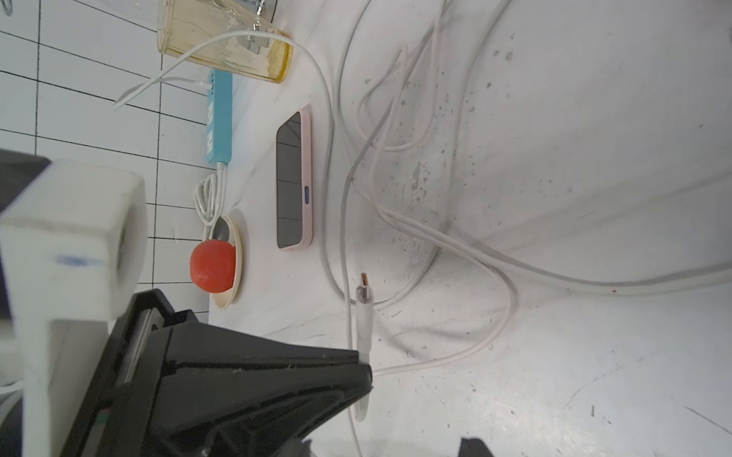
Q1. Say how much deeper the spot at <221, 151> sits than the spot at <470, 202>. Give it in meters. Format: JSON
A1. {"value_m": 0.421}

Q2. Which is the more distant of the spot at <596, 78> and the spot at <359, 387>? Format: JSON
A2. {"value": "spot at <596, 78>"}

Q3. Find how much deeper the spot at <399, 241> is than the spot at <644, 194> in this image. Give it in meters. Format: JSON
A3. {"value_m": 0.131}

